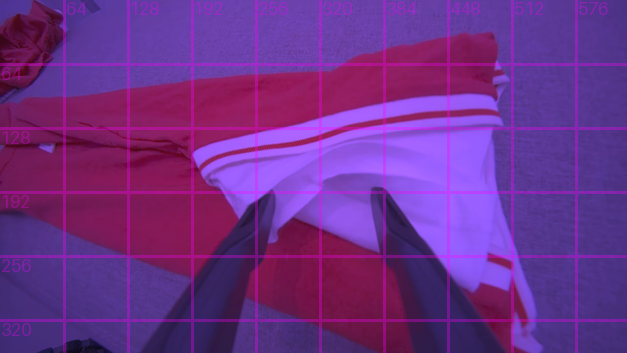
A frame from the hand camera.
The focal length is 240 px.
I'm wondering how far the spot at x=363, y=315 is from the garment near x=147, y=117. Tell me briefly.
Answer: Just about 7.6 inches.
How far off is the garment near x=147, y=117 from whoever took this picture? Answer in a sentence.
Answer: I'd estimate 6.9 inches.
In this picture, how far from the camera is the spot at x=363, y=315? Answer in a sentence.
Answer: That's 4.0 inches.
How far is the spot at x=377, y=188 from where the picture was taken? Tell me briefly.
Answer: Somewhere near 4.0 inches.
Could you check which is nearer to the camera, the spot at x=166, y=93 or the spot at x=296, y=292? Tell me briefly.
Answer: The spot at x=296, y=292, it seems.
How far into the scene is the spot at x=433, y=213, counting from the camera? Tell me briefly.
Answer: Roughly 4.1 inches from the viewpoint.
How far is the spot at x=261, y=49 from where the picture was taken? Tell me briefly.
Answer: Roughly 8.4 inches.
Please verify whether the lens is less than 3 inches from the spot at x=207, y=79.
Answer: Nope.
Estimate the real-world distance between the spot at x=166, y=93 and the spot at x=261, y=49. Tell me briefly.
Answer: Looks like 3.5 inches.
